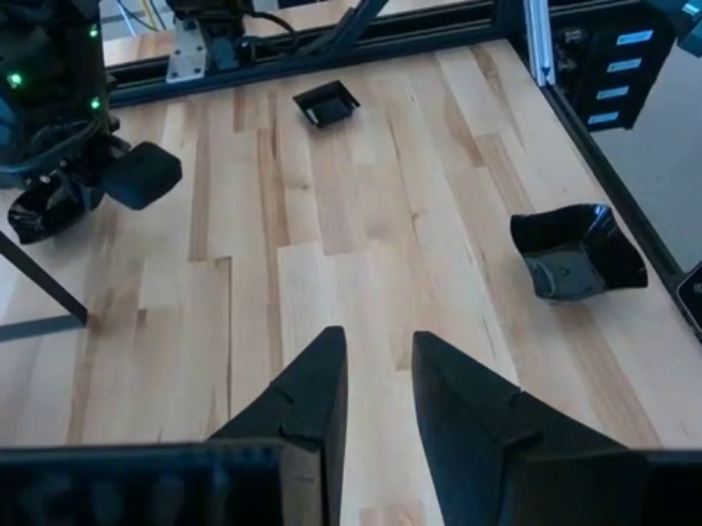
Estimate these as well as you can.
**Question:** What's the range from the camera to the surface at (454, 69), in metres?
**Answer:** Roughly 0.583 meters.

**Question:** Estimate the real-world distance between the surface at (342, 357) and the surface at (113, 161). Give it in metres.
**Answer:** Roughly 0.388 meters.

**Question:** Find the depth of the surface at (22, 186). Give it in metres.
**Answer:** Roughly 0.527 meters.

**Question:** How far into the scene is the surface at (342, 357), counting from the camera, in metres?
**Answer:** Roughly 0.090 meters.

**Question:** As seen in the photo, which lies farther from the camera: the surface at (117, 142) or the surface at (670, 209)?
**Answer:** The surface at (670, 209).

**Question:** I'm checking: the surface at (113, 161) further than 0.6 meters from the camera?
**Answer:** No.

